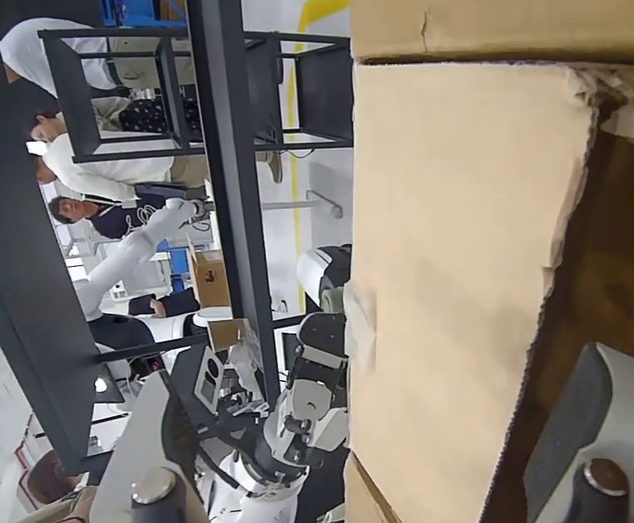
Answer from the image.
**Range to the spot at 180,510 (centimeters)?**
7.4 centimeters.

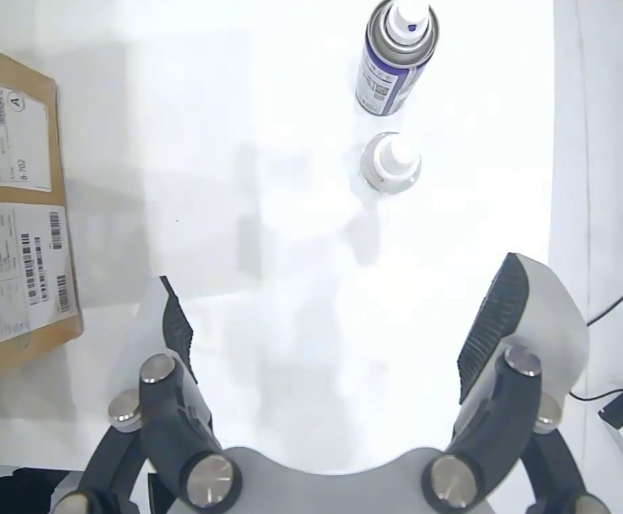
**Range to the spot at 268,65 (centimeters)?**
27.4 centimeters.

